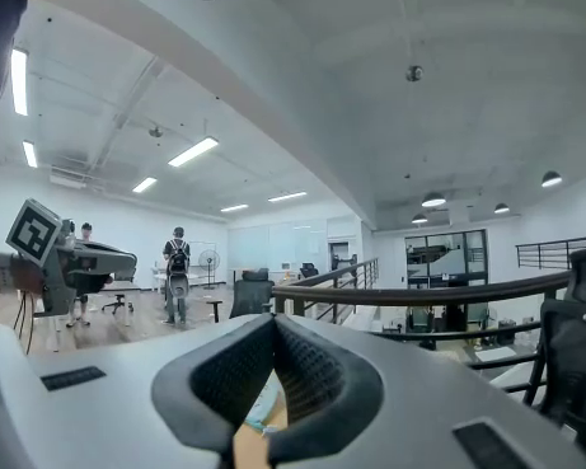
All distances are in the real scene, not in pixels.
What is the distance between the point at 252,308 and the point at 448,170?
5593 millimetres

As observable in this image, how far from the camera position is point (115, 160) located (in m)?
3.29

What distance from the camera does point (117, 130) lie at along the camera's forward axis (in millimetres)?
2285

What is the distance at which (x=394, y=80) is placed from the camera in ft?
6.71

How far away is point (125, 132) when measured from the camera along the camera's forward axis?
255.3 cm

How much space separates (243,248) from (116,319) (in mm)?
3904

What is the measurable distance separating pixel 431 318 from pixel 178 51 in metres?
8.59

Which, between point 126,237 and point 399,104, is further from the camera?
point 126,237

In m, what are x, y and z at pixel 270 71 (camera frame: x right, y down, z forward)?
(-0.148, -1.179, 1.112)

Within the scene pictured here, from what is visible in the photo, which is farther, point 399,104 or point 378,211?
point 378,211

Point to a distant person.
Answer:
(177,266)

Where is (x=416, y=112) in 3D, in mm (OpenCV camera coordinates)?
(2106, -1985, 2577)

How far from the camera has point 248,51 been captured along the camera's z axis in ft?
2.96

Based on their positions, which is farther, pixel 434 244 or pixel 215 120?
pixel 434 244

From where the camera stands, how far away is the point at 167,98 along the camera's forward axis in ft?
7.00

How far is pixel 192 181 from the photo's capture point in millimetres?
5024

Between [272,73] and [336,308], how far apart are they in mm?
2460

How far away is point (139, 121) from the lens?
237.5 cm
